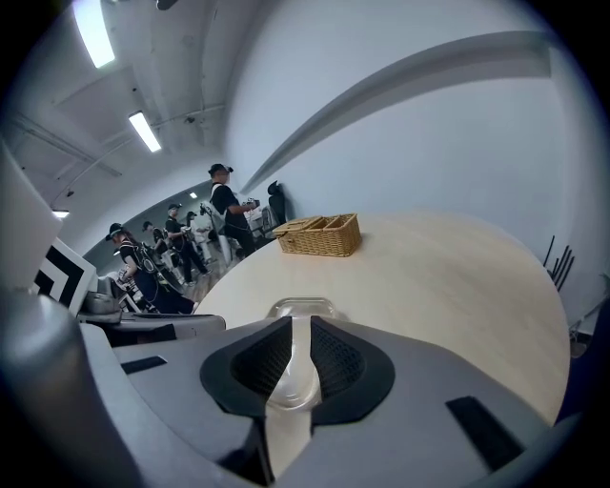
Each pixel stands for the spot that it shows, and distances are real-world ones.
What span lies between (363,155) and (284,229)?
0.900 metres

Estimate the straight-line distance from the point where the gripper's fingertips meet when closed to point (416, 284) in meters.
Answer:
0.240

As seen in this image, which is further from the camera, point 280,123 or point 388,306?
point 280,123

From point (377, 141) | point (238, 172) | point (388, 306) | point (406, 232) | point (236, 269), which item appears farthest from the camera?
point (238, 172)

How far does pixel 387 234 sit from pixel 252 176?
2465mm

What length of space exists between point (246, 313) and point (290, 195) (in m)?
1.831

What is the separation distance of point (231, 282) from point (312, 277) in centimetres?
33.2

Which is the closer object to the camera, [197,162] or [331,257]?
[331,257]

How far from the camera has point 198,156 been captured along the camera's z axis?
2.739 m

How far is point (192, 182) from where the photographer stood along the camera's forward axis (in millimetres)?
2775

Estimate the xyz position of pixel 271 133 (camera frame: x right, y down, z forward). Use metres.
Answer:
(-0.381, -1.241, 1.374)

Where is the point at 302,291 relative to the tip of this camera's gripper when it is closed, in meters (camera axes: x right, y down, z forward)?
(0.002, 0.059, 0.222)

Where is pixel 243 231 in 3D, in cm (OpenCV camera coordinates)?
(-78.3, -15.9, 174.9)

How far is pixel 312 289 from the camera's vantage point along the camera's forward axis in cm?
32.4

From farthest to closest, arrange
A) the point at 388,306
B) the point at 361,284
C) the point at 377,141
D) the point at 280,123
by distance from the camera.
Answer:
1. the point at 280,123
2. the point at 377,141
3. the point at 361,284
4. the point at 388,306

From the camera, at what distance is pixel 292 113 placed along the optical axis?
3.372 ft

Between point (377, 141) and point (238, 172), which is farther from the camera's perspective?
point (238, 172)

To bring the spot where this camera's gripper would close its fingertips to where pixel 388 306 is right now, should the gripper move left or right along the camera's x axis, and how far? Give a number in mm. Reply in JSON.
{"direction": "right", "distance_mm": 145}

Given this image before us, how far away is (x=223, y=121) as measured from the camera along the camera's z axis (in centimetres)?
212.5

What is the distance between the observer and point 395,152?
30.10 inches

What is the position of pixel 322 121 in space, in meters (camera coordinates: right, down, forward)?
(0.152, -1.047, 1.011)

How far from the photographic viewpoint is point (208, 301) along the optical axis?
0.420 metres

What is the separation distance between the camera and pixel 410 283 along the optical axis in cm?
22.8

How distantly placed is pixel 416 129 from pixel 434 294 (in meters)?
0.969

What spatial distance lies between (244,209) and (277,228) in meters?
1.157

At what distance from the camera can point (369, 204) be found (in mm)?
1121

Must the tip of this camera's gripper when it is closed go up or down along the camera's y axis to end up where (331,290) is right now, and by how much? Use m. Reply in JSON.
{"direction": "down", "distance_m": 0.047}
